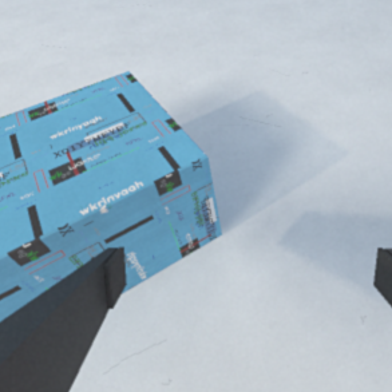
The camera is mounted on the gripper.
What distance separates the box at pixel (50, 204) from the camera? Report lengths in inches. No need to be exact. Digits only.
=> 6
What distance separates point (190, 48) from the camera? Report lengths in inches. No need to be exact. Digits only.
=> 14
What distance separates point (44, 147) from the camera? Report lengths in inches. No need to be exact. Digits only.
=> 7
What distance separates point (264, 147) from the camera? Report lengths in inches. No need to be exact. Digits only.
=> 9
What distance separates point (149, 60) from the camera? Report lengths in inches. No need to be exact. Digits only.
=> 14
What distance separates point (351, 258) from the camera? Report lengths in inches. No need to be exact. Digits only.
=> 7
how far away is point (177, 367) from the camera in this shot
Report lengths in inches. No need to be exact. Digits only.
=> 6
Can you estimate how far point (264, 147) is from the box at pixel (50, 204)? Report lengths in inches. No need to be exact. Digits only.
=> 6
